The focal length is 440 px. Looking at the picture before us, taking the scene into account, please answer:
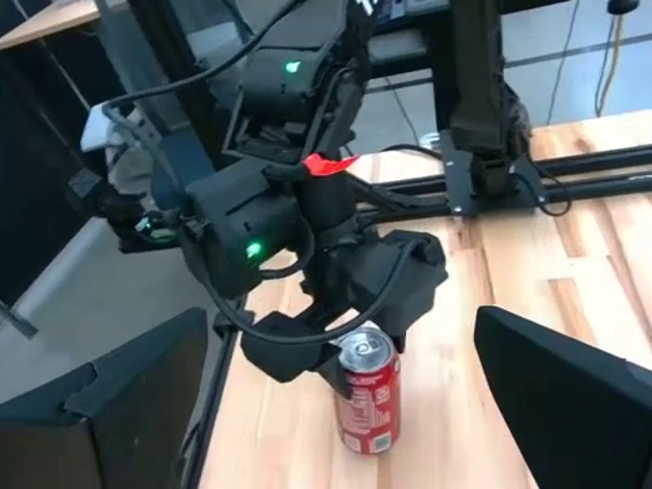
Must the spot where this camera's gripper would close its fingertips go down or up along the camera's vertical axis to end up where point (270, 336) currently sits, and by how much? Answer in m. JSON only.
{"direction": "down", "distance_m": 0.044}

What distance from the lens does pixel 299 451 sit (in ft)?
1.544

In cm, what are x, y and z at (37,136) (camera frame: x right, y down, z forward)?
(-162.2, -60.6, 237.6)

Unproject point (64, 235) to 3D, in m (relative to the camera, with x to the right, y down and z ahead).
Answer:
(-1.538, -0.051, 2.498)

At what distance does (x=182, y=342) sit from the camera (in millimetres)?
87

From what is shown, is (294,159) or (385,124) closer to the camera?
(294,159)

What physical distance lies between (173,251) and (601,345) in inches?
77.05

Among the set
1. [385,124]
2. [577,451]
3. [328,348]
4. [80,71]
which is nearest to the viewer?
[577,451]

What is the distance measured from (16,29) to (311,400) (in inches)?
106.05

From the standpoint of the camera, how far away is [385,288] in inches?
11.62

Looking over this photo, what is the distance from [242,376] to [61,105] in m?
2.646

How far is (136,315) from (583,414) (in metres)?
2.034

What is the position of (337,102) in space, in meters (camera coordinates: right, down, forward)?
(0.007, -0.087, 0.271)

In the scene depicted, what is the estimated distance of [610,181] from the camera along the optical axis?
24.03 inches

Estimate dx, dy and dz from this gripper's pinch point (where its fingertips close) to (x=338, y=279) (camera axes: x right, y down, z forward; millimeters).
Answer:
(4, 6, 214)

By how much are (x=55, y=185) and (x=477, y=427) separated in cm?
269.8

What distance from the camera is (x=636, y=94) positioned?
7.018ft

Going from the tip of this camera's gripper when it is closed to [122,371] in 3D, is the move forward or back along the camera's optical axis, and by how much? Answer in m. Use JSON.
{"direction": "back", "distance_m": 0.040}

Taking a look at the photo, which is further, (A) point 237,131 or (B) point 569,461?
(A) point 237,131

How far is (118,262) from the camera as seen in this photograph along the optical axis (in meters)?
2.185

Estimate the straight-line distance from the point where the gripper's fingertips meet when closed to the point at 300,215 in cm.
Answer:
19.4

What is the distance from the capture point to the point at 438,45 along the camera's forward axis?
0.941m

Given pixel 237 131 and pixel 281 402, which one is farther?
pixel 281 402

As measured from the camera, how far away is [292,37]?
27.6cm

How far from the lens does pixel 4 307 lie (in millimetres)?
2039

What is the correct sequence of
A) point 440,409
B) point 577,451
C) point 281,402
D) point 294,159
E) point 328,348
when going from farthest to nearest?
1. point 281,402
2. point 440,409
3. point 328,348
4. point 294,159
5. point 577,451

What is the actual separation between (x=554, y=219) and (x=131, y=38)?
1677 millimetres
